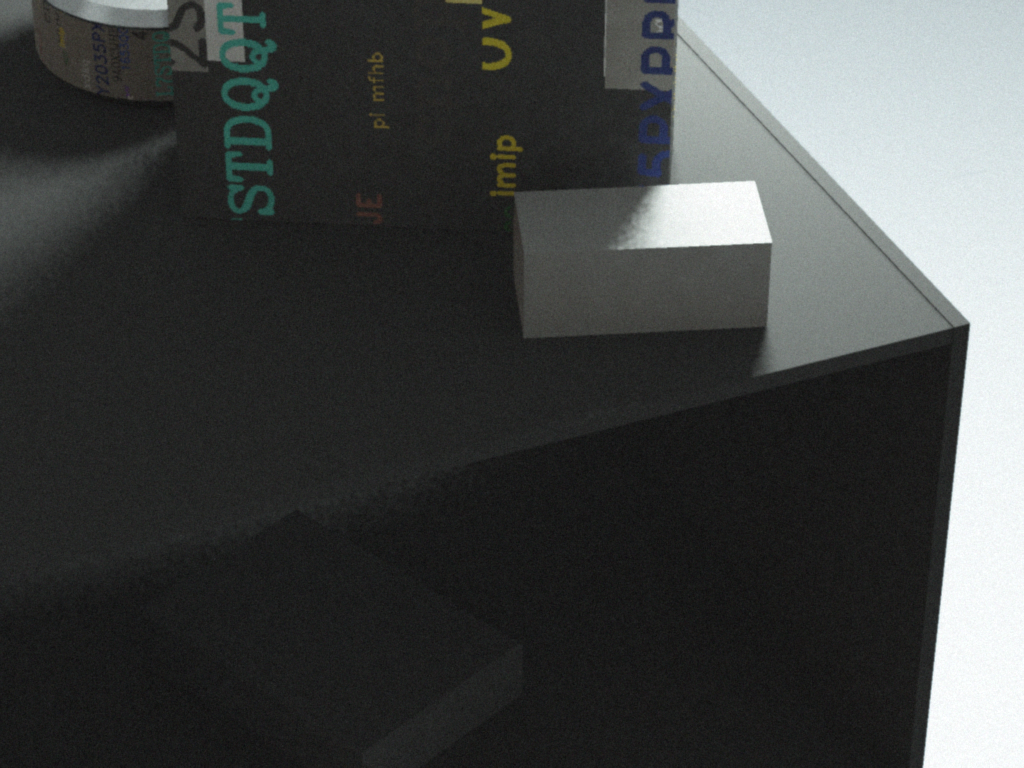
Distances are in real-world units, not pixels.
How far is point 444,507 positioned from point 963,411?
2.381 ft

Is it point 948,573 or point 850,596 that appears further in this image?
point 948,573

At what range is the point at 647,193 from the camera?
35.22 inches

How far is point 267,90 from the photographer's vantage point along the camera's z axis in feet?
2.977

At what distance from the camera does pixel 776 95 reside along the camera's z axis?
207.2 centimetres

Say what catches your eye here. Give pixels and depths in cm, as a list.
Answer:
- block (641, 259): 87.3 cm

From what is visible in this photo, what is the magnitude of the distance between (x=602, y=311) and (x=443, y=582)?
0.731 ft

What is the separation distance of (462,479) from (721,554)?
10.0 cm

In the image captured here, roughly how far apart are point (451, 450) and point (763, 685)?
234 mm

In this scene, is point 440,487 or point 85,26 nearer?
point 85,26

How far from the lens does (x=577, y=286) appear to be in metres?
0.877

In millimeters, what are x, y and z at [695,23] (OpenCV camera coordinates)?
(126, -247, 2151)

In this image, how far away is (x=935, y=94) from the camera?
2074 millimetres

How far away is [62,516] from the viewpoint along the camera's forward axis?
32.22 inches

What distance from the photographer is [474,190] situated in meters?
0.922

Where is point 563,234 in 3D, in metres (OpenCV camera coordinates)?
(0.014, -0.042, 0.877)

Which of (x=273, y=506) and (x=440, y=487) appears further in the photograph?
(x=440, y=487)

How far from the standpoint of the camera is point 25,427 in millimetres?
850
